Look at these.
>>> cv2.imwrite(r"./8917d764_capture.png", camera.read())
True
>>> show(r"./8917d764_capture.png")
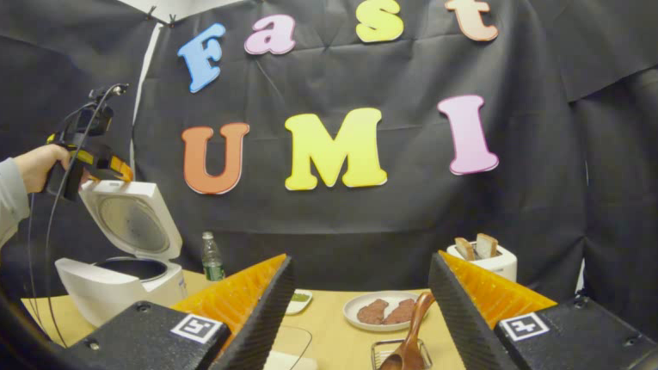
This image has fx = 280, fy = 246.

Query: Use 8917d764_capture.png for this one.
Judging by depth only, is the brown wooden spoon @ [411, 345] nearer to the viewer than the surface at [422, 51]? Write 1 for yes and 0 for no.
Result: 1
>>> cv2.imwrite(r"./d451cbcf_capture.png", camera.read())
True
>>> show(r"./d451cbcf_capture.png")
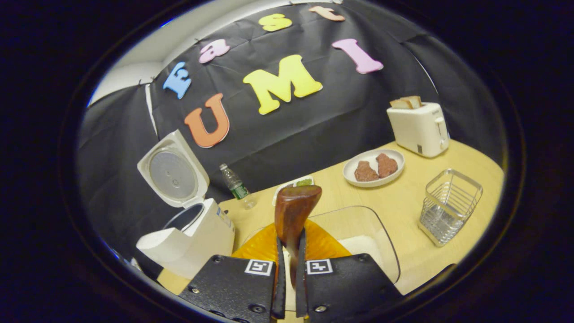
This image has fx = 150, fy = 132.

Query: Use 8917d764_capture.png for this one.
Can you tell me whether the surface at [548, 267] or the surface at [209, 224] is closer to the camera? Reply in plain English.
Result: When the surface at [548, 267] and the surface at [209, 224] are compared by distance to the camera, the closer is the surface at [548, 267].
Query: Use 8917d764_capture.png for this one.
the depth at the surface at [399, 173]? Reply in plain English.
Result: The surface at [399, 173] appears at a camera distance of 90.2 centimetres.
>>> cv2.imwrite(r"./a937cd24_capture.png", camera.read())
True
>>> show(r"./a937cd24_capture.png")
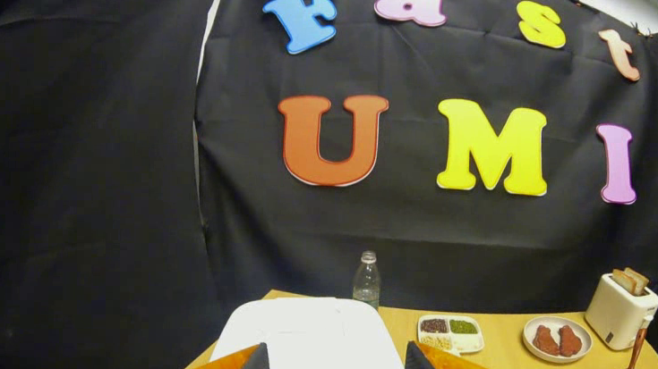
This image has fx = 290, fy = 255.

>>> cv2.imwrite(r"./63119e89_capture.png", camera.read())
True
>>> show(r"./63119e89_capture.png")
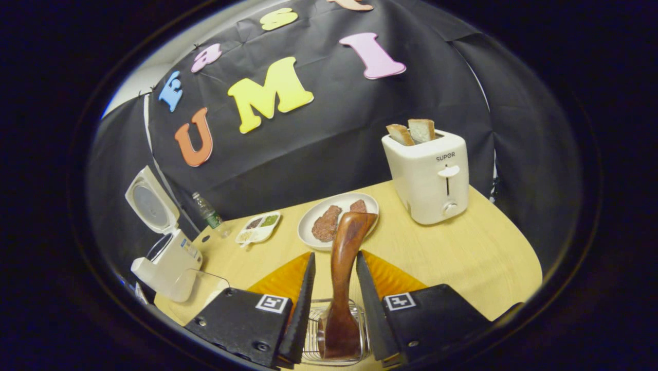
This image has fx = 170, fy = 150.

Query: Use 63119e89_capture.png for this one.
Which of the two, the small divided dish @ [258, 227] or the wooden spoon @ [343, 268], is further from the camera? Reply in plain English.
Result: Of the pair the small divided dish @ [258, 227] and the wooden spoon @ [343, 268], the one farther out is the small divided dish.
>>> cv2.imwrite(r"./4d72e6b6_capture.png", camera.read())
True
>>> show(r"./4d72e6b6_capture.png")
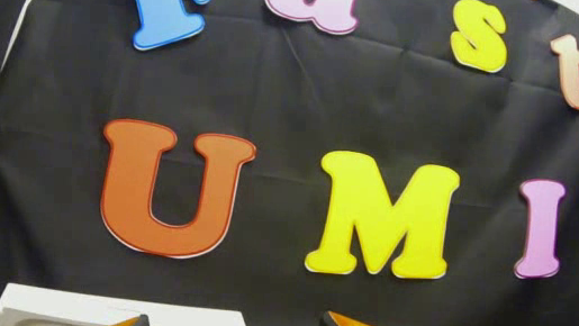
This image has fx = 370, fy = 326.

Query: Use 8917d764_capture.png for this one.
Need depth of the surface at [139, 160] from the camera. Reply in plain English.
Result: The camera sees the surface at [139, 160] at a depth of 106.1 centimetres.
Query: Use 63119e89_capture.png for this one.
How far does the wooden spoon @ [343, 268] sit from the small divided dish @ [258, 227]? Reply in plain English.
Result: The distance from the small divided dish @ [258, 227] to the wooden spoon @ [343, 268] is 47.2 centimetres.
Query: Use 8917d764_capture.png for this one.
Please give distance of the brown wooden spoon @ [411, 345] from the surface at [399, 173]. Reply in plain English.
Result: The Euclidean distance from the brown wooden spoon @ [411, 345] to the surface at [399, 173] measures 66.6 centimetres.
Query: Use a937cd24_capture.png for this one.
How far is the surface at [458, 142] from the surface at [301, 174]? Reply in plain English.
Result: The vector from the surface at [458, 142] to the surface at [301, 174] has a length of 46.1 centimetres.
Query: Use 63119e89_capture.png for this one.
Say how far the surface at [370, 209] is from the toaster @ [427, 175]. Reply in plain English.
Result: The direct distance between the surface at [370, 209] and the toaster @ [427, 175] works out to 18.6 centimetres.
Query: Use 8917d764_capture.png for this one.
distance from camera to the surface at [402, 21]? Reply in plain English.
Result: The z-distance from the camera to the surface at [402, 21] is 93.8 centimetres.
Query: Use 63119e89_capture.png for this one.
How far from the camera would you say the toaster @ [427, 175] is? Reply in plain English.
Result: The distance from the camera to the toaster @ [427, 175] comes out to 22.1 centimetres.
